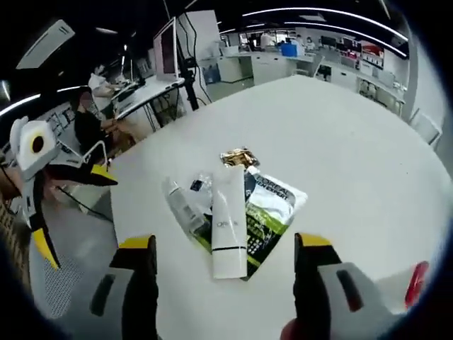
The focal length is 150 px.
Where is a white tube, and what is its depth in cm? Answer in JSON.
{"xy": [228, 228], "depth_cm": 17.6}
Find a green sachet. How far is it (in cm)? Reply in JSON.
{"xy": [272, 210], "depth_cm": 21.2}
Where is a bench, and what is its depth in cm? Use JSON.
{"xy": [340, 142], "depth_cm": 29.0}
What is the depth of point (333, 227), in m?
0.17
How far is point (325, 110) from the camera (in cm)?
40.6
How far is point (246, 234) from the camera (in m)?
0.18
